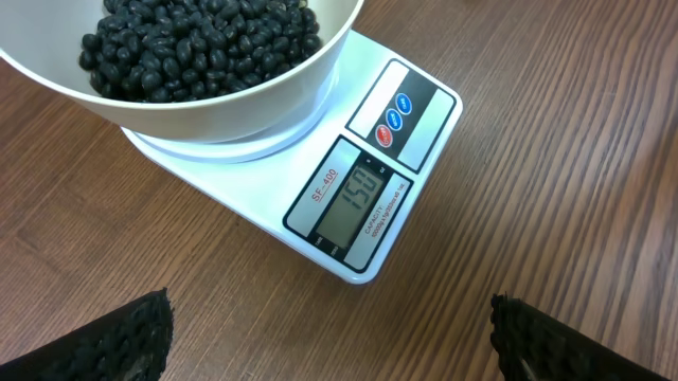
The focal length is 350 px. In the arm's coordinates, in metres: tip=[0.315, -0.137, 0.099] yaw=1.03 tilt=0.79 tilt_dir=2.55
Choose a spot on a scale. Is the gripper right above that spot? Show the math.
Scale: pixel (321, 178)
Where the gripper would land: (327, 312)
Gap right in the image ≈ -0.006 m
Gap up in the image ≈ 0.077 m
Image right, in the arm's axes = (cos(yaw), sin(yaw)) = (cos(1.03), sin(1.03)) = (0.515, 0.857)
Image up, in the arm's axes = (-sin(yaw), cos(yaw)) = (-0.857, 0.515)
Move = gap right · image right + gap up · image up = -0.006 · (0.515, 0.857) + 0.077 · (-0.857, 0.515) = (-0.069, 0.035) m
Target = tip + move = (0.315, -0.137) + (-0.069, 0.035) = (0.246, -0.102) m
Length of the move = √((-0.069)² + 0.035²) = 0.077 m
Lined up (within 0.02 m)? 0.077 ≥ 0.02, so no
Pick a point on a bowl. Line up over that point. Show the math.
Bowl: pixel (46, 25)
Where the gripper would land: (327, 312)
Gap right in the image ≈ -0.143 m
Gap up in the image ≈ 0.129 m
Image right, in the arm's axes = (cos(yaw), sin(yaw)) = (cos(1.03), sin(1.03)) = (0.515, 0.857)
Image up, in the arm's axes = (-sin(yaw), cos(yaw)) = (-0.857, 0.515)
Move = gap right · image right + gap up · image up = -0.143 · (0.515, 0.857) + 0.129 · (-0.857, 0.515) = (-0.184, -0.056) m
Target = tip + move = (0.315, -0.137) + (-0.184, -0.056) = (0.131, -0.193) m
Length of the move = √((-0.184)² + (-0.056)²) = 0.192 m
Lined up to begin with (within 0.02 m)? 0.192 ≥ 0.02, so no
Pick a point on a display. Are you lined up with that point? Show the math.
Display: pixel (340, 223)
Where the gripper would land: (327, 312)
Gap right in the image ≈ 0.005 m
Gap up in the image ≈ 0.050 m
Image right, in the arm's axes = (cos(yaw), sin(yaw)) = (cos(1.03), sin(1.03)) = (0.515, 0.857)
Image up, in the arm's axes = (-sin(yaw), cos(yaw)) = (-0.857, 0.515)
Move = gap right · image right + gap up · image up = 0.005 · (0.515, 0.857) + 0.050 · (-0.857, 0.515) = (-0.040, 0.030) m
Target = tip + move = (0.315, -0.137) + (-0.040, 0.030) = (0.275, -0.107) m
Length of the move = √((-0.040)² + 0.030²) = 0.050 m
Lined up (within 0.02 m)? 0.050 ≥ 0.02, so no
